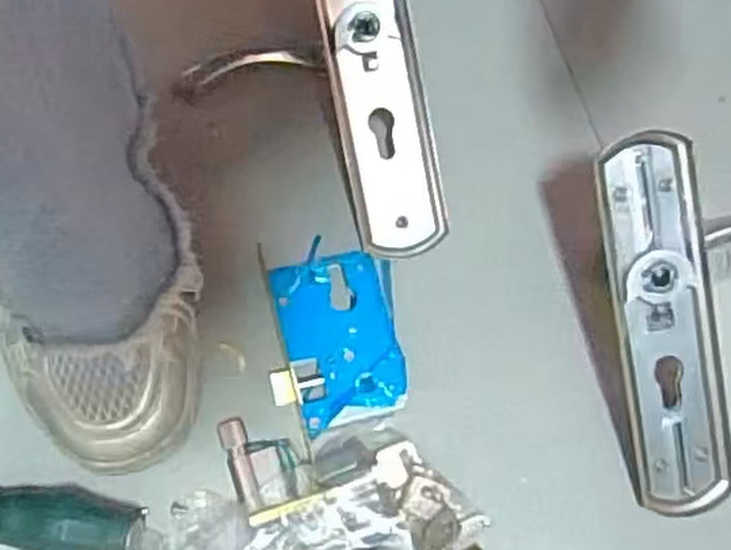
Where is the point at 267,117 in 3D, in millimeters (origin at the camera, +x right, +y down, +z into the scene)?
(-58, -93, 495)

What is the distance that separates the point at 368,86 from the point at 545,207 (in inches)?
4.88

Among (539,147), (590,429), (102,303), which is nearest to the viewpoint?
(102,303)

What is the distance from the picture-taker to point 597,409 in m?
0.449

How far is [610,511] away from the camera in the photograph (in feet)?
1.423

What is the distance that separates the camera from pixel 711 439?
0.434 metres

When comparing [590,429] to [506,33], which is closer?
[590,429]

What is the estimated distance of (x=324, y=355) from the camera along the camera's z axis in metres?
0.443

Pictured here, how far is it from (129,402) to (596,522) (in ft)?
0.813

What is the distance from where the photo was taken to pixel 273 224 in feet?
1.568

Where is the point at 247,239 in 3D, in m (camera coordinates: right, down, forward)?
(-0.068, -0.020, 0.476)

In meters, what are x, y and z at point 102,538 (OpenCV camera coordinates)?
(-0.129, 0.128, 0.391)

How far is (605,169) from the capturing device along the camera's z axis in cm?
41.5

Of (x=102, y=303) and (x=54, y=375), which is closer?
(x=102, y=303)

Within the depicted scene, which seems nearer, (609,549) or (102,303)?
(102,303)

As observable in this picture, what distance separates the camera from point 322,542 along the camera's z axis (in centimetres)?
40.6

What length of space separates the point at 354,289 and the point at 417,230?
0.166 ft

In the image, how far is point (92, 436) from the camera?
1.297 feet

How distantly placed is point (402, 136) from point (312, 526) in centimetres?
21.8

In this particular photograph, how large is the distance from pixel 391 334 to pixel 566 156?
0.152 meters

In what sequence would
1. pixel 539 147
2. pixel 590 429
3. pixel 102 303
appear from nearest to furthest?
1. pixel 102 303
2. pixel 590 429
3. pixel 539 147

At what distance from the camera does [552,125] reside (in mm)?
503

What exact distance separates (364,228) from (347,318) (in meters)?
0.054
